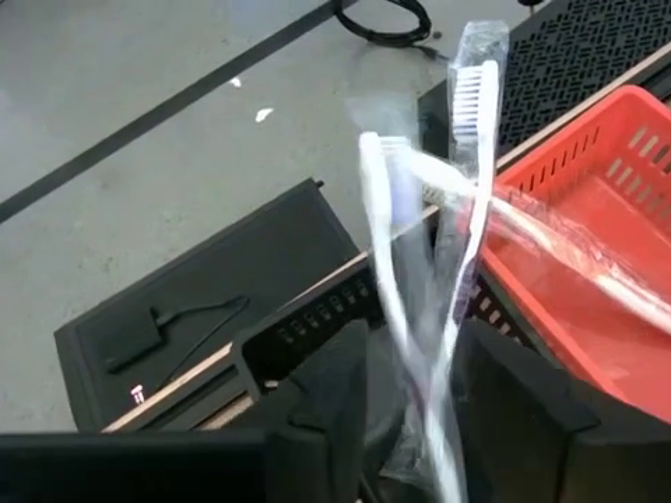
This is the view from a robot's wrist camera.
The depth of the wrapped toothbrush located at column 408, row 308 is 18 centimeters.
The range from the camera to point column 81, row 176 is 146 centimeters.
The estimated distance from point column 664, row 260 to the wrapped toothbrush located at column 408, row 308 is 15 centimeters.
Between point column 74, row 35 and point column 443, row 379, the greater distance from the camera belongs to point column 74, row 35.
